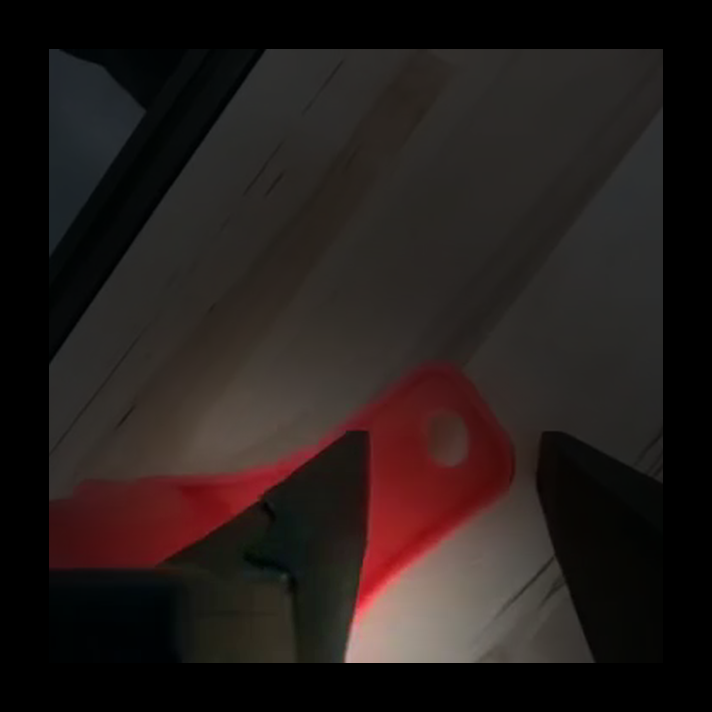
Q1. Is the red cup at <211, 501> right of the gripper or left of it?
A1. Left

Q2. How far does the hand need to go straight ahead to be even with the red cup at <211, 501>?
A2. 0.010 m

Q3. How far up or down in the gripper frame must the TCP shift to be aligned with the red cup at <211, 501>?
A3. 0.019 m down

